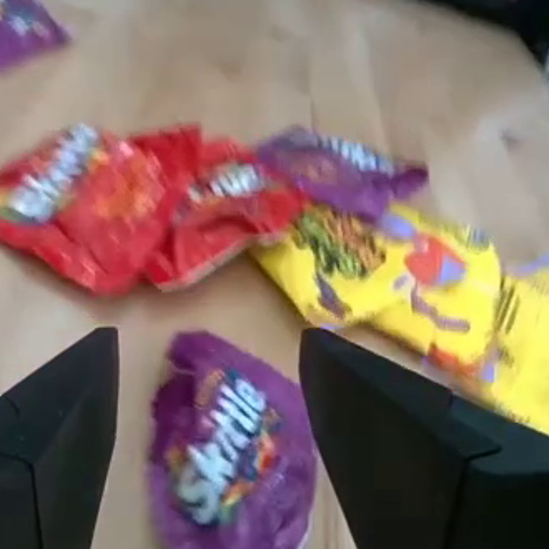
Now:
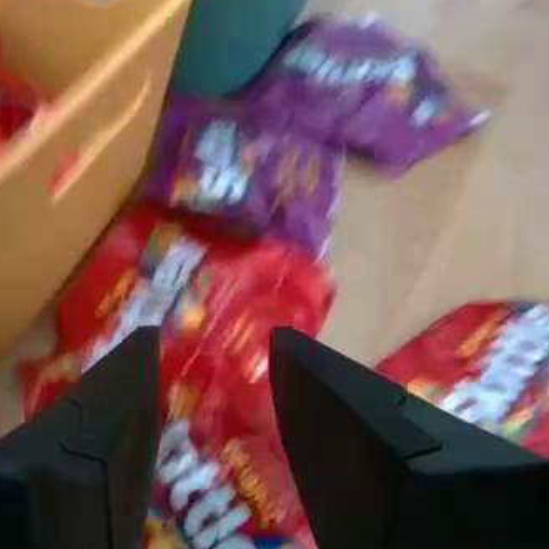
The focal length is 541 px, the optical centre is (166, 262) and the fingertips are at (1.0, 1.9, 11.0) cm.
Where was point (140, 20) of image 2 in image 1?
out of view
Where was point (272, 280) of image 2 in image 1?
out of view
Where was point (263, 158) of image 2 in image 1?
out of view
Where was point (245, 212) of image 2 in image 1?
out of view
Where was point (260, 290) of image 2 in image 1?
out of view
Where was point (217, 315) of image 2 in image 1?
out of view
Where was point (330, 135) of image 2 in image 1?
out of view
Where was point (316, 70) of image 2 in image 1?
out of view
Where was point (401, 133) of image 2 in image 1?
[0, 38]
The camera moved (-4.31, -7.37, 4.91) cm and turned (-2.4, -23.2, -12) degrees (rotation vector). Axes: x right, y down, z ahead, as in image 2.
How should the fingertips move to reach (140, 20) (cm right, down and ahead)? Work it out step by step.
In image 1: out of view, so can't triangulate
Depth ≈ 17.3 cm
Right of the camera = (x - centre x) * depth / focal length = (140 - 166) * 17.3 / 541 = -0.8 cm
Down from the camera = (y - centre y) * depth / focal length = (20 - 262) * 17.3 / 541 = -7.7 cm
From the fingertips = (right, down, depth) - fingertips = (-0.8, -7.7, 17.3) - (1.0, 1.9, 11.0) = (-1.8, -9.6, 6.3) cm
Between the fingers? no
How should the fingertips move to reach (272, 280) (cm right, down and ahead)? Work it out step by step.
In image 1: out of view, so can't triangulate
Depth ≈ 16.8 cm
Right of the camera = (x - centre x) * depth / focal length = (272 - 166) * 16.8 / 541 = 3.3 cm
Down from the camera = (y - centre y) * depth / focal length = (280 - 262) * 16.8 / 541 = 0.6 cm
From the fingertips = (right, down, depth) - fingertips = (3.3, 0.6, 16.8) - (1.0, 1.9, 11.0) = (2.3, -1.3, 5.8) cm
Between the fingers? no
